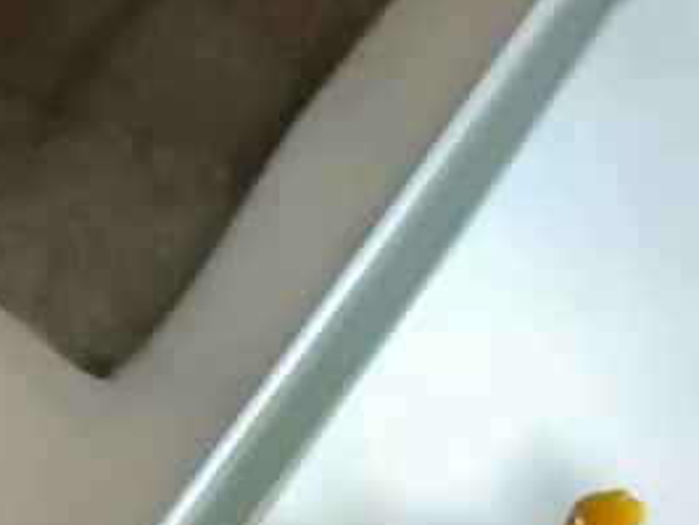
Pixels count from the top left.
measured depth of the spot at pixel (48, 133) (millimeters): 244
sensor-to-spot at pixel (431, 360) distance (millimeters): 246
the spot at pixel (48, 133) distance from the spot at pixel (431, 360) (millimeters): 116
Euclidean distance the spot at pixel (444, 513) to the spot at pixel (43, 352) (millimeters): 113
